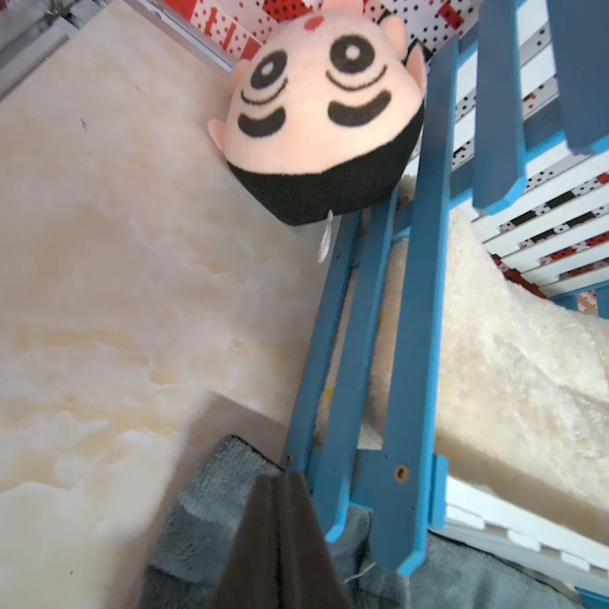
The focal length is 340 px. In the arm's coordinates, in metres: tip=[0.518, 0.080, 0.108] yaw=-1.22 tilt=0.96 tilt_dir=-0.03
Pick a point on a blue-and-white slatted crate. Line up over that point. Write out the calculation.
Blue-and-white slatted crate: at (409, 368)
Spot straight below the gripper: (189, 476)
Error right in the image ≈ 0.064 m
Error up in the image ≈ 0.038 m
Image right, in the arm's axes = (cos(yaw), sin(yaw)) = (cos(-1.22), sin(-1.22)) = (0.344, -0.939)
Image up, in the arm's axes = (-sin(yaw), cos(yaw)) = (0.939, 0.344)
Move = error right × image right + error up × image up = 0.064 × (0.344, -0.939) + 0.038 × (0.939, 0.344) = (0.058, -0.047) m
Target = tip + move = (0.518, 0.080) + (0.058, -0.047) = (0.576, 0.033) m
Length of the move = √(0.058² + (-0.047)²) = 0.075 m
Lined up already (within 0.02 m)? 0.075 ≥ 0.02, so no
